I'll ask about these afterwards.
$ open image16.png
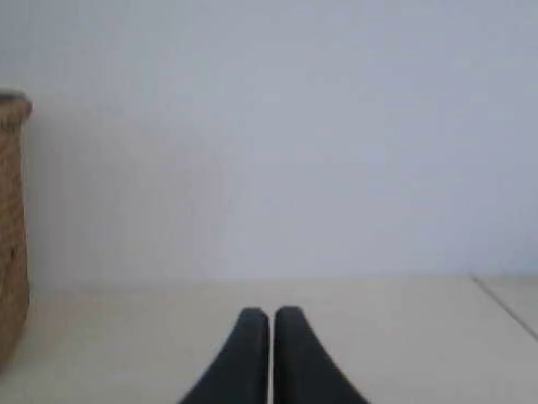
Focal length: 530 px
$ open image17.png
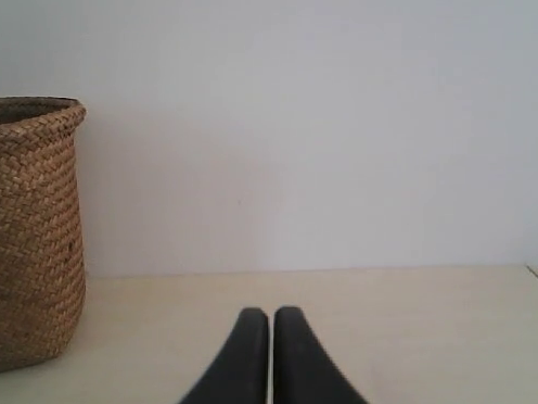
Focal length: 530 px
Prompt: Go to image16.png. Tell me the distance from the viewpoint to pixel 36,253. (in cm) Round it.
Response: 67 cm.

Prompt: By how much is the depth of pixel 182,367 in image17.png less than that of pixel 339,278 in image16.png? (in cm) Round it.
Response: 20 cm.

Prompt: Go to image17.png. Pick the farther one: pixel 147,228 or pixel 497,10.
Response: Pixel 147,228.

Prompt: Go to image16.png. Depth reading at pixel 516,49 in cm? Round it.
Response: 62 cm.

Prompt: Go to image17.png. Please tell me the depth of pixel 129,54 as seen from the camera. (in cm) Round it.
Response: 60 cm.

